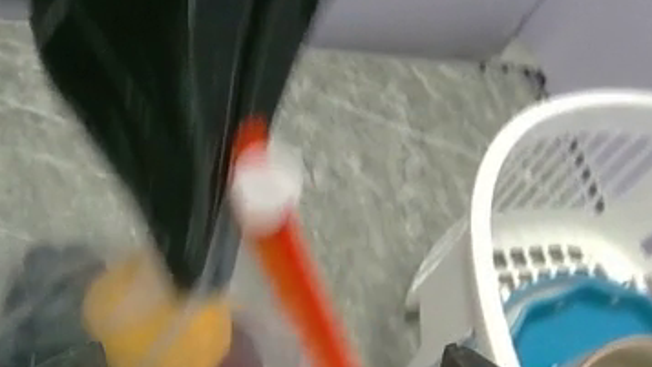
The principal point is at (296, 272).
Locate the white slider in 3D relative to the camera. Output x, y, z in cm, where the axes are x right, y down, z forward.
(-0.7, -2.4, 17.9)
